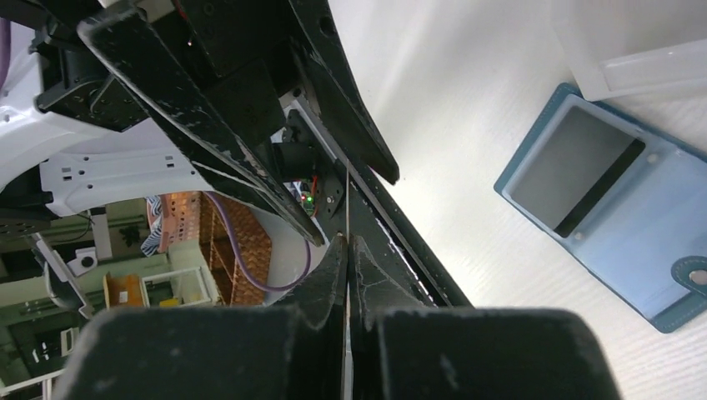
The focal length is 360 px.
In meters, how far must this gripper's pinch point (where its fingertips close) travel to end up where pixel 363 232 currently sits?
0.36

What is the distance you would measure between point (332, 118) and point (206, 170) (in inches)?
2.81

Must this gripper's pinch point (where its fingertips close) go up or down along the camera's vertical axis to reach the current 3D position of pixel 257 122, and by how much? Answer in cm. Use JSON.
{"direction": "up", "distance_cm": 6.1}

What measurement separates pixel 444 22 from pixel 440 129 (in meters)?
0.10

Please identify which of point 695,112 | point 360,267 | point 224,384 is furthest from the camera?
point 695,112

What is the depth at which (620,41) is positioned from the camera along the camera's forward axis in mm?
239

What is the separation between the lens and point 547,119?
28.3 centimetres

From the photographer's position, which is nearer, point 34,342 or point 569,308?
point 569,308

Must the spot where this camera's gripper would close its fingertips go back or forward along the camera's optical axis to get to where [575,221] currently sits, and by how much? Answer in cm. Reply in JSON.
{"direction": "forward", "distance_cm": 12.3}

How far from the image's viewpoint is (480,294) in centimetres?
35.7

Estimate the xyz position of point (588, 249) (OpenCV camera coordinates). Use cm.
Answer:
(17.7, 3.6, 26.7)

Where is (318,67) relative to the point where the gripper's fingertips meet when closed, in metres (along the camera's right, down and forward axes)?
(-0.014, -0.080, 0.019)

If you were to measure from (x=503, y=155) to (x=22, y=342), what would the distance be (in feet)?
17.46

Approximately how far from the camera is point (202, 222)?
3.071 ft

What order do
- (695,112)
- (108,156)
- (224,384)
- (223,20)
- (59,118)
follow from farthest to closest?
1. (108,156)
2. (59,118)
3. (695,112)
4. (223,20)
5. (224,384)

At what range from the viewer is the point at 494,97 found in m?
0.32

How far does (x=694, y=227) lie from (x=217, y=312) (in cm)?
29.3

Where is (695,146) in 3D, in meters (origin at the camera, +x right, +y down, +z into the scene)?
(0.209, -0.033, 0.217)

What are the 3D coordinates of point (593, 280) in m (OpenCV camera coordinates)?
(0.184, 0.060, 0.272)

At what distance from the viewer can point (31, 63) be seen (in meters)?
0.25

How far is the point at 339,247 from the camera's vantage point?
125mm

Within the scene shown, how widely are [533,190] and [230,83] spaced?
0.817 feet

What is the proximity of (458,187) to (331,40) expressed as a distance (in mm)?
236

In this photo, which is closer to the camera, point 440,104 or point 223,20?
point 223,20

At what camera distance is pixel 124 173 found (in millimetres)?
420

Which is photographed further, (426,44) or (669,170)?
(426,44)

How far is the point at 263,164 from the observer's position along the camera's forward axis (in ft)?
0.53
